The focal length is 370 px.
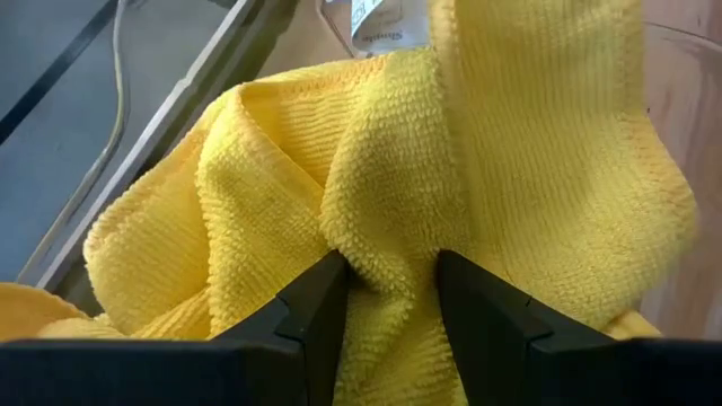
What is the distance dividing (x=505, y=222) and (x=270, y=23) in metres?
0.186

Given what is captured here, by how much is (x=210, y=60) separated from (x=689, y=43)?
0.880ft

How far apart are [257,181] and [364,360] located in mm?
57

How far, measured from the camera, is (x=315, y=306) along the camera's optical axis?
0.231 feet

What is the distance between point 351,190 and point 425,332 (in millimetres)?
44

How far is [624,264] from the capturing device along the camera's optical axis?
10.1cm

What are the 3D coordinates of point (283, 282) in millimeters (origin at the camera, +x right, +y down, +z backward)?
(-22, 21, -102)

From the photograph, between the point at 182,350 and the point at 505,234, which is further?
the point at 505,234

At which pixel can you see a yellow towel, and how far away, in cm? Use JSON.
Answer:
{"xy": [283, 192], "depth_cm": 10.4}

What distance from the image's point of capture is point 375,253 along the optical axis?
0.320ft

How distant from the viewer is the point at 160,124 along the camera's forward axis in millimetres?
191

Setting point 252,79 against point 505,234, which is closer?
point 505,234

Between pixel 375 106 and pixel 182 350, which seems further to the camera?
pixel 375 106

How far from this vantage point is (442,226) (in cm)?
10.2

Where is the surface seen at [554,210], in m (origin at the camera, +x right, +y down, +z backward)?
(0.058, 0.001, -0.110)

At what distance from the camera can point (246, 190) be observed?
0.105 metres

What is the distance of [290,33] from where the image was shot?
0.215m

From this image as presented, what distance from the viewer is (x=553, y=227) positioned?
10.9 centimetres
